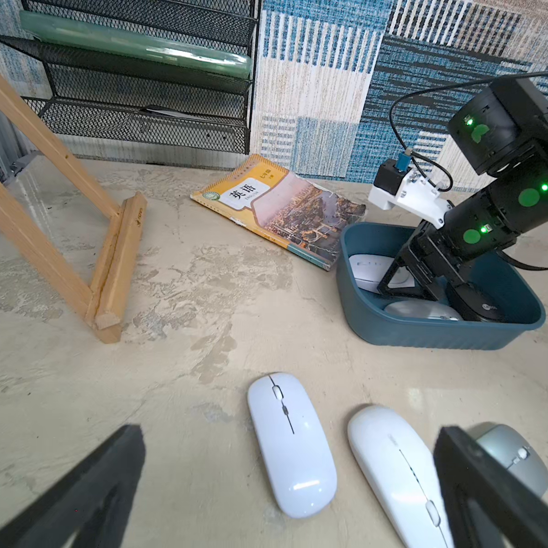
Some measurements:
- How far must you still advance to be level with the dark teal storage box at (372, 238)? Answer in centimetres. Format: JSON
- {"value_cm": 33.8}
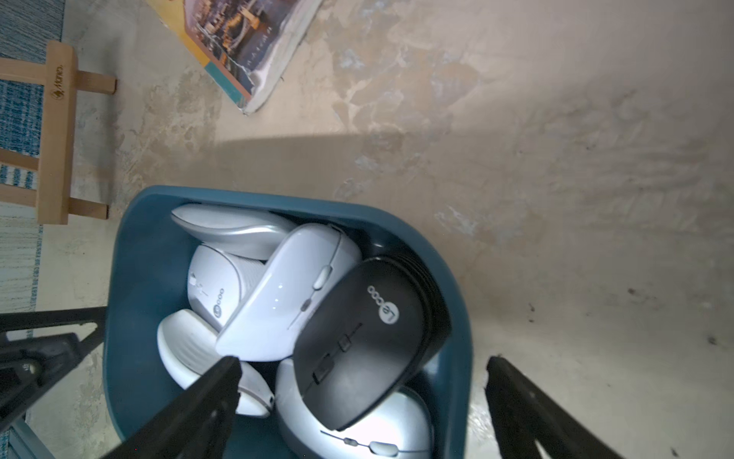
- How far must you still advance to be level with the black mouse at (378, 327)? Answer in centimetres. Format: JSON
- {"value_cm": 2.4}
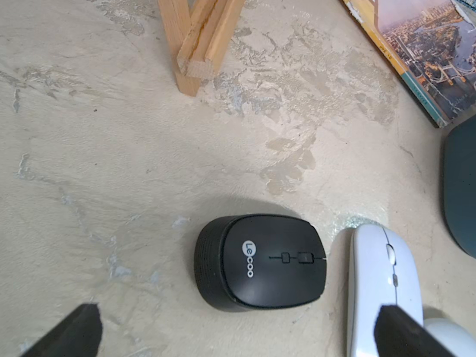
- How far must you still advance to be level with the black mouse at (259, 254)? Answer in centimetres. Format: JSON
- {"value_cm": 7.5}
